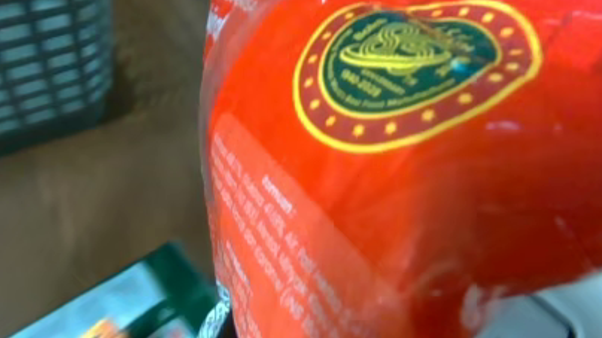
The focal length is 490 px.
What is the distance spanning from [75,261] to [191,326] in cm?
13.3

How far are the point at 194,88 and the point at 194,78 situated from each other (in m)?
0.020

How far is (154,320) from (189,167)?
0.183m

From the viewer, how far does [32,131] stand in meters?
0.503

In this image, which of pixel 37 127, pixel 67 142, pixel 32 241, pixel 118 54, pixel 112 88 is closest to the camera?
pixel 32 241

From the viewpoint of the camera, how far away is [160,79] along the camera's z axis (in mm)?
626

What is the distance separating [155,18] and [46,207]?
34.5cm

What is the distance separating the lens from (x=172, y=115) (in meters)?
0.592

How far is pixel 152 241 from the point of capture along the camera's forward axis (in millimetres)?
484

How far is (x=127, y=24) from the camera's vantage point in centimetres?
68.5

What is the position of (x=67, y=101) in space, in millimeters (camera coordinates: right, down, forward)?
(-242, -70, 489)

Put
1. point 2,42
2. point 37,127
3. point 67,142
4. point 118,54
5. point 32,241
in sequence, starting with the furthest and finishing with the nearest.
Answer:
point 118,54 → point 67,142 → point 37,127 → point 32,241 → point 2,42

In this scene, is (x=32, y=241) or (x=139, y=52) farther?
(x=139, y=52)

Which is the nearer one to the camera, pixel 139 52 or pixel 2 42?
pixel 2 42

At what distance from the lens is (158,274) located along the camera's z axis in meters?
0.459

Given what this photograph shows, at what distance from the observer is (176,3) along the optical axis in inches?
28.88

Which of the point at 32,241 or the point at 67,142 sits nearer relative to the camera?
the point at 32,241

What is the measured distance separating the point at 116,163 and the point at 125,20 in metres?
0.268

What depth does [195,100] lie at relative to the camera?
2.012 feet

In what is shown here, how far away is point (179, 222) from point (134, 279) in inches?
3.00

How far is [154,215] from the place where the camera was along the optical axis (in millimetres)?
503

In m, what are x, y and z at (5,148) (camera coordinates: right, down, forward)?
(-0.317, -0.022, 0.502)

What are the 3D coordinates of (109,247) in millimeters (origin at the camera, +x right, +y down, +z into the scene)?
(-190, 78, 472)
